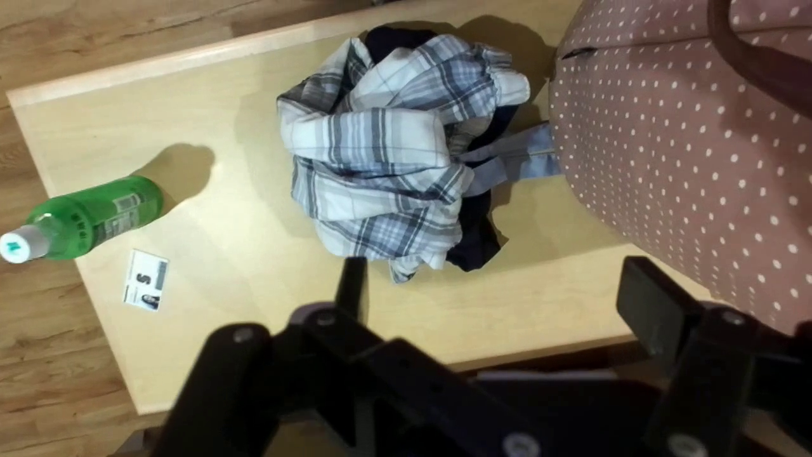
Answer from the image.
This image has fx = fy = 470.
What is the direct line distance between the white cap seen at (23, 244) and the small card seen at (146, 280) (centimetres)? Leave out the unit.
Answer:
24.1
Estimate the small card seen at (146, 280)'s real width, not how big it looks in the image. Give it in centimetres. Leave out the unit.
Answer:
5.2
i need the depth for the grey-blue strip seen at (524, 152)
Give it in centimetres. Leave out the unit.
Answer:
59.7
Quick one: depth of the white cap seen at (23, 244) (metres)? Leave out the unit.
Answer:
0.433
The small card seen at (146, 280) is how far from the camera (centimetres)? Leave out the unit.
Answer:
66.5
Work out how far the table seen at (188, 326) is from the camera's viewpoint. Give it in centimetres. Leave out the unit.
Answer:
68.4
